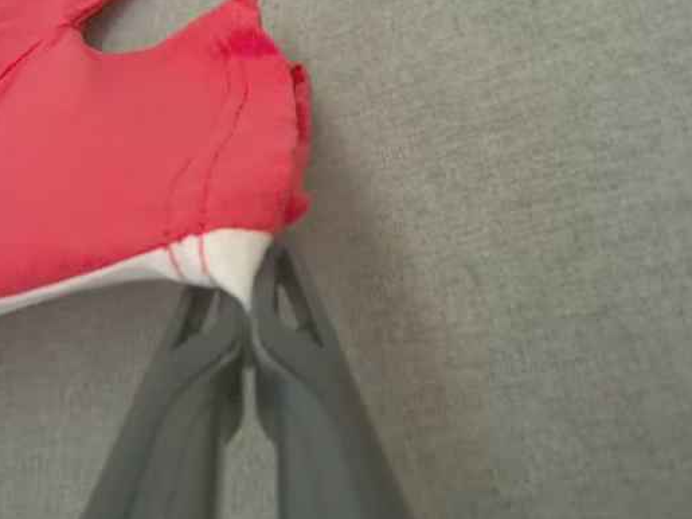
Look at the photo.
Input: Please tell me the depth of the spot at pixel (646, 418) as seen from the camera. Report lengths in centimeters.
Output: About 13.1 centimeters.
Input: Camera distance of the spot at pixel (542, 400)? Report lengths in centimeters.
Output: About 13.9 centimeters.
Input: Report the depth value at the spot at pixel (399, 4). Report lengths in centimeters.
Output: About 20.7 centimeters.
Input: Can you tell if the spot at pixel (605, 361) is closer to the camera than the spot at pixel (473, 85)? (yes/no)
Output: Yes.
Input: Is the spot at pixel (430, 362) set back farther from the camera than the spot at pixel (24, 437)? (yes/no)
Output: No.
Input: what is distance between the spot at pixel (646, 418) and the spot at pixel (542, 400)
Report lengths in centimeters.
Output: About 1.9 centimeters.
